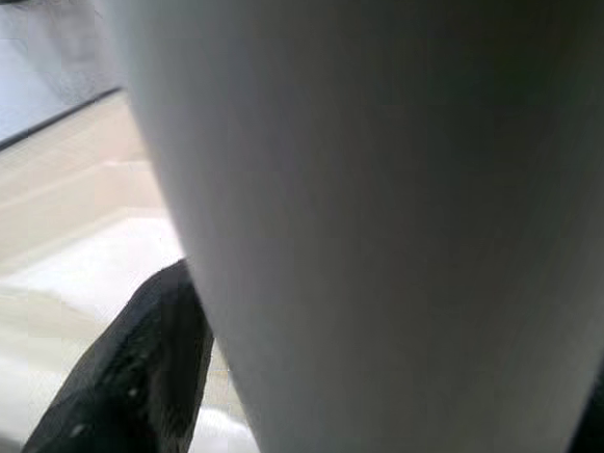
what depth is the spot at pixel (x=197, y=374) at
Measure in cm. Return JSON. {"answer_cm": 7.3}
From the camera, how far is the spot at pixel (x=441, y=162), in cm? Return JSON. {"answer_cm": 4.2}
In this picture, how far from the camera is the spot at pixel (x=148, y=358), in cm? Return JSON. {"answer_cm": 6.3}
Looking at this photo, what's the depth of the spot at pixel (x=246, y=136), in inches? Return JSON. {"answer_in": 1.8}
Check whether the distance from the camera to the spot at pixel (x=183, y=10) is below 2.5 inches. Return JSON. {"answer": true}
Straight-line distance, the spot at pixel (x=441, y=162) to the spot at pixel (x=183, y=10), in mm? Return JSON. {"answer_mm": 30}
